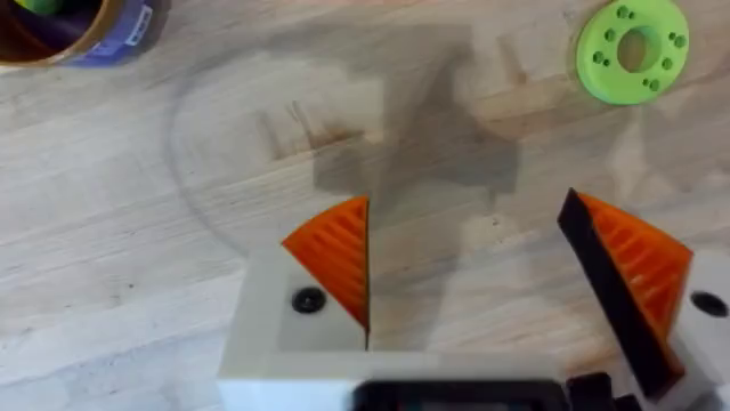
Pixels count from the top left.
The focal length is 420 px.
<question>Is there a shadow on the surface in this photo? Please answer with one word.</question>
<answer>Yes</answer>
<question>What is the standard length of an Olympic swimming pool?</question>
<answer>An Olympic swimming pool is 50 metres long.</answer>
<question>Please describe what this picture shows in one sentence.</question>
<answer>The picture shows a gripper with orange, ribbed fingers above a pale wood-grain surface, with a lime-green ring-shaped disc at the upper right and part of a round container at the upper left.</answer>
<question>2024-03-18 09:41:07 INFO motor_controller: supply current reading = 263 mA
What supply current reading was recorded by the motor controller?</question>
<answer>The recorded supply current reading was 263 mA.</answer>
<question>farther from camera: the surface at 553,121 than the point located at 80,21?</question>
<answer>Yes</answer>
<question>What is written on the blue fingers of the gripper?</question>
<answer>The fingers of the gripper are orange rather than blue, and no writing is visible on them.</answer>
